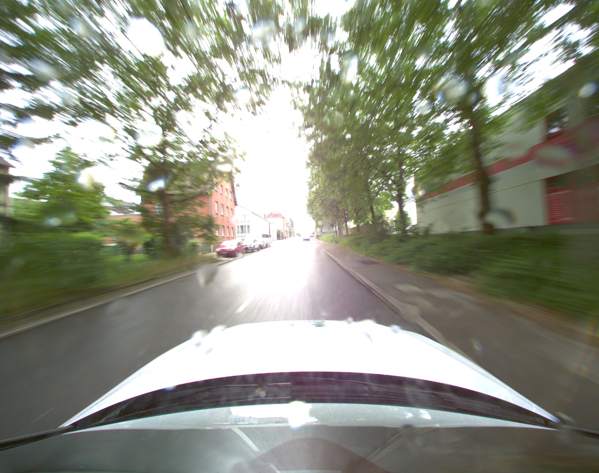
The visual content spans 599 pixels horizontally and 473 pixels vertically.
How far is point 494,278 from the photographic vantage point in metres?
4.90

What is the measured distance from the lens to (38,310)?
4.43m

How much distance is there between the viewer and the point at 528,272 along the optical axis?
4.25 m

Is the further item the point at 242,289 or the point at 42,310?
the point at 242,289

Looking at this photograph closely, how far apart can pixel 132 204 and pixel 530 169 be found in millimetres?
23216

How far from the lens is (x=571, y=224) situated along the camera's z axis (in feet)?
36.8

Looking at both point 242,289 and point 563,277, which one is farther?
point 242,289

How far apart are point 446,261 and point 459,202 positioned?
15772 millimetres

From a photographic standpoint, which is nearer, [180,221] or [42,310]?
[42,310]

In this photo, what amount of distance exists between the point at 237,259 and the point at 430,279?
12.3m

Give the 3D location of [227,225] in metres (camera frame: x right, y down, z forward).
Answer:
(-11.34, -1.38, 33.57)

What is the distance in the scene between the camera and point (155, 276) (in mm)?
8038

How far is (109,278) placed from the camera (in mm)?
5375

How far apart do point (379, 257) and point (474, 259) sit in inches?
203

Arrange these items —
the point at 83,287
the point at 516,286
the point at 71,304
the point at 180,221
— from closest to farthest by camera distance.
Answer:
1. the point at 516,286
2. the point at 71,304
3. the point at 83,287
4. the point at 180,221

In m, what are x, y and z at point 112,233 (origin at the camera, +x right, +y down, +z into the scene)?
(-15.09, -0.16, 17.73)

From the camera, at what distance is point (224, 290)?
647 cm

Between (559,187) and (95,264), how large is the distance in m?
19.9

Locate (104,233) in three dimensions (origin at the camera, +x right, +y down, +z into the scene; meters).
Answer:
(-13.85, -0.11, 15.61)

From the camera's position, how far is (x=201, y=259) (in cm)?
1151

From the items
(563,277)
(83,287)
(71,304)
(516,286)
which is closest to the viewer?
(563,277)

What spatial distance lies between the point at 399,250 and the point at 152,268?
34.1 ft

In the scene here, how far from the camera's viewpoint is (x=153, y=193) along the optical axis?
10.9m
